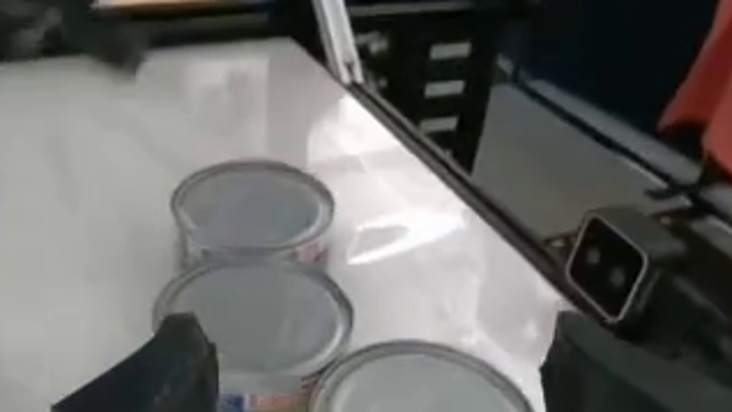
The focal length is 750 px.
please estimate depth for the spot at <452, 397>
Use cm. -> About 28.9 cm.
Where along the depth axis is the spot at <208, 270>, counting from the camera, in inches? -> About 13.3 in.
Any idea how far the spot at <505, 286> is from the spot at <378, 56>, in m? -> About 0.396 m.
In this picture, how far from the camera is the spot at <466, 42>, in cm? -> About 78.8 cm.
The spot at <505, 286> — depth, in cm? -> About 41.2 cm.
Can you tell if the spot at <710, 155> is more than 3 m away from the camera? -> No.
